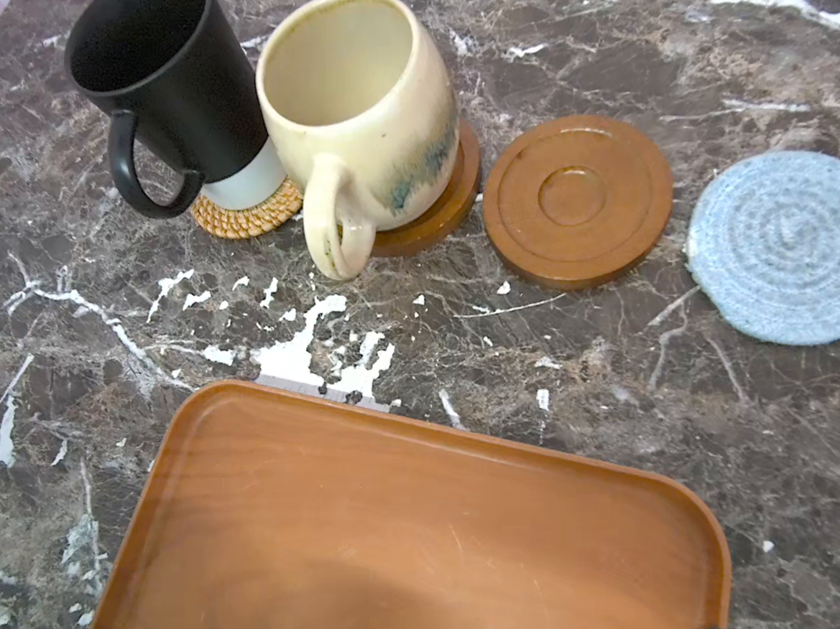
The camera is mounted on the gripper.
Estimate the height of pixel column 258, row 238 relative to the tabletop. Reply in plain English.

Measured up from the tabletop, pixel column 258, row 238 is at 0.0 centimeters.

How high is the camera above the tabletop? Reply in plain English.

The camera is 25.9 centimeters above the tabletop.

